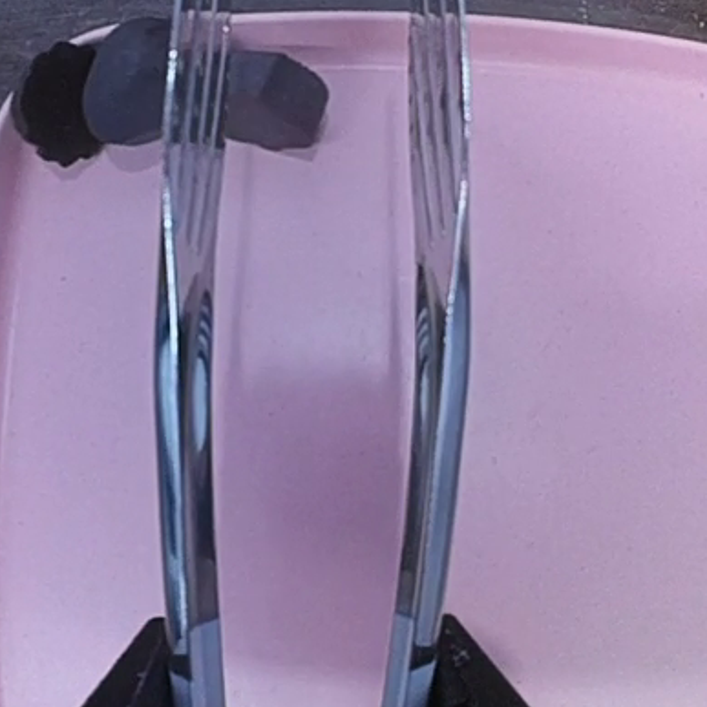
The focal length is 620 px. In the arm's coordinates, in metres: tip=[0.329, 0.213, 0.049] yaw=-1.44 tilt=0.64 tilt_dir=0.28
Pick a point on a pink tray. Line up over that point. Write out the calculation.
Pink tray: pixel (651, 545)
Spot straight below the gripper: (320, 595)
Error right in the picture ≈ 0.078 m
Error up in the picture ≈ 0.005 m
Picture right, in the arm's axes = (cos(yaw), sin(yaw)) = (cos(-1.44), sin(-1.44)) = (0.130, -0.991)
Picture up, in the arm's axes = (-sin(yaw), cos(yaw)) = (0.991, 0.130)
Move = error right × picture right + error up × picture up = 0.078 × (0.130, -0.991) + 0.005 × (0.991, 0.130) = (0.015, -0.077) m
Target = tip + move = (0.329, 0.213) + (0.015, -0.077) = (0.344, 0.136) m
Length of the move = √(0.015² + (-0.077)²) = 0.078 m
Lined up before the move (within 0.02 m)? 0.078 ≥ 0.02, so no
